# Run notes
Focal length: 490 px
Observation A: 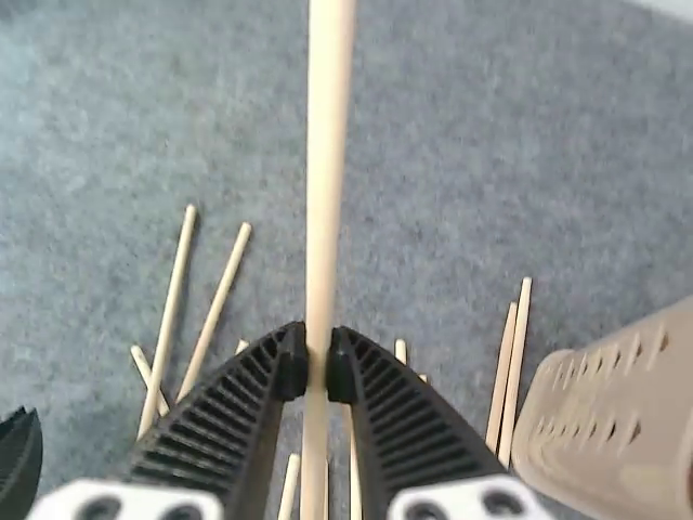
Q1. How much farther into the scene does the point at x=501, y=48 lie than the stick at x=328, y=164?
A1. The point at x=501, y=48 sits 21.5 centimetres further back.

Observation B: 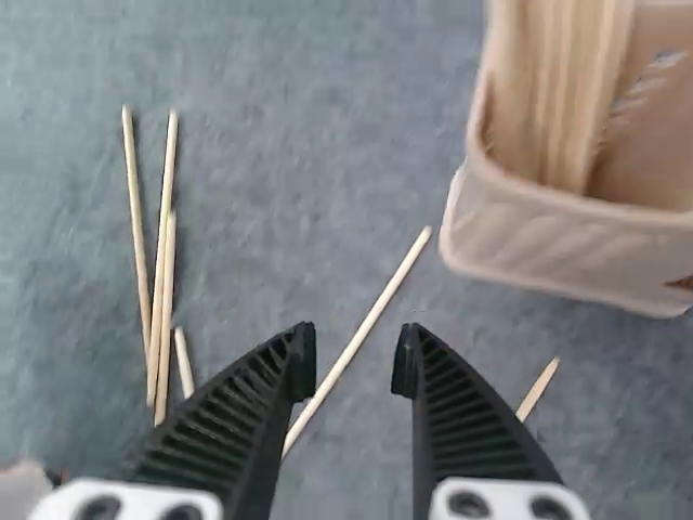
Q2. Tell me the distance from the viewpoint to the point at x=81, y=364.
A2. Maybe 30.7 centimetres.

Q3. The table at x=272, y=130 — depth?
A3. The table at x=272, y=130 sits about 33.0 centimetres away.

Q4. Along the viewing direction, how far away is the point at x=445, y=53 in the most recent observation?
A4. I'd say 33.0 centimetres.

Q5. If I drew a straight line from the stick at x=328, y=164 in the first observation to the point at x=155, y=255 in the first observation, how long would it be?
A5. Around 21.8 centimetres, point to point.

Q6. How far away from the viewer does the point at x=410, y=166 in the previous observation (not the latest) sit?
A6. That's 29.8 centimetres.

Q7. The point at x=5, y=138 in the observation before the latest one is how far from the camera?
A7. Around 32.7 centimetres.

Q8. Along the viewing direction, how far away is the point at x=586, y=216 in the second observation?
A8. Maybe 15.8 centimetres.

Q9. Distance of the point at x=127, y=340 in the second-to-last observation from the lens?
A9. I'd estimate 27.7 centimetres.

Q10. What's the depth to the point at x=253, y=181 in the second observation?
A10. I'd estimate 32.3 centimetres.

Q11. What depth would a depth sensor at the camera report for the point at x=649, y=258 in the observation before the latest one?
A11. 27.0 centimetres from the camera.

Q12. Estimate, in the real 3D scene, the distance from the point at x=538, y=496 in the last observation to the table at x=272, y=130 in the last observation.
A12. Straight line: 29.6 centimetres.

